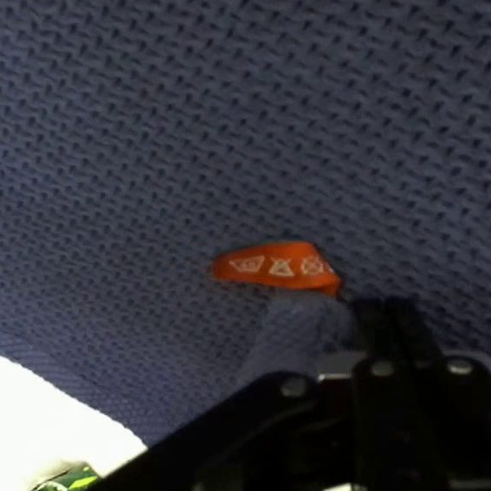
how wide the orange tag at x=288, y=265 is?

~12 mm.

